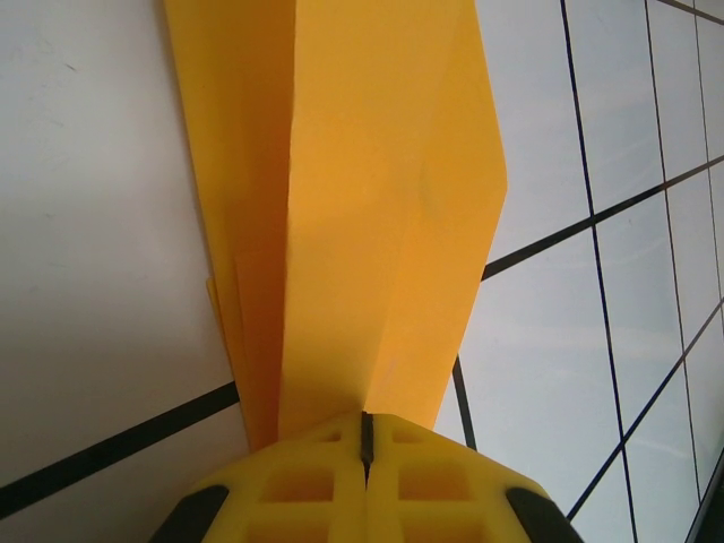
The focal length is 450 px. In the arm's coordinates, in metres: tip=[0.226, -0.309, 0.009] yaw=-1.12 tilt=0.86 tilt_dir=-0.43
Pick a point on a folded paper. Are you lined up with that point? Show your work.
Folded paper: pixel (373, 204)
Where the gripper would land if it went straight down: (350, 431)
Error right in the image ~ -0.002 m
Error up in the image ~ 0.049 m
Image right, in the arm's axes = (cos(yaw), sin(yaw)) = (cos(-1.12), sin(-1.12)) = (0.436, -0.900)
Image up, in the arm's axes = (-sin(yaw), cos(yaw)) = (0.900, 0.436)
Move = error right * image right + error up * image up = -0.002 * (0.436, -0.900) + 0.049 * (0.900, 0.436) = (0.043, 0.023) m
Target = tip + move = (0.226, -0.309) + (0.043, 0.023) = (0.269, -0.286) m
Length of the move = sqrt(0.043**2 + 0.023**2) = 0.049 m
Lined up (within 0.02 m)? 0.049 >= 0.02, so no
